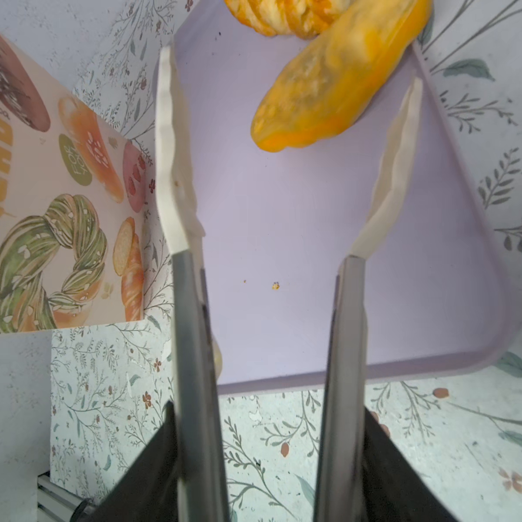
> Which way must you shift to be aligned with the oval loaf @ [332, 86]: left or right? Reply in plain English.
In this image, the oval loaf @ [332, 86] sits on the gripper's right.
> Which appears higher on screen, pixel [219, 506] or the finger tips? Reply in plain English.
In the photo, the finger tips appear higher than pixel [219, 506].
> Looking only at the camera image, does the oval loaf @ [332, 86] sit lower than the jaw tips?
No.
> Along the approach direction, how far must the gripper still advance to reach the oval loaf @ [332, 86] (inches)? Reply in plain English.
The approach depth from the fingertips to the oval loaf @ [332, 86] is about 5.4 inches.
